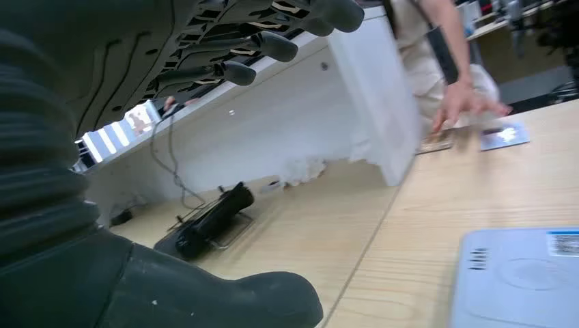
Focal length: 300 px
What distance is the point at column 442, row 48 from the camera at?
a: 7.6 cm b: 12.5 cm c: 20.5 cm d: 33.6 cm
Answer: d: 33.6 cm
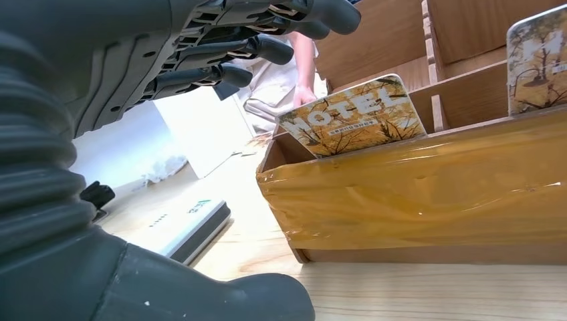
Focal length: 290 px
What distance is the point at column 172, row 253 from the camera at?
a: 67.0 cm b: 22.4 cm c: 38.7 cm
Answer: b: 22.4 cm
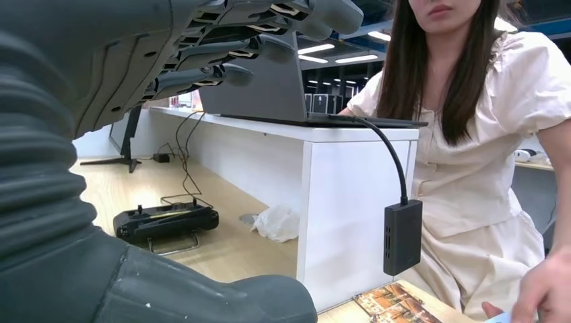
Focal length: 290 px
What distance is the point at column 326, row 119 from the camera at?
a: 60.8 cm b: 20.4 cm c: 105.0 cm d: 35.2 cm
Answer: d: 35.2 cm
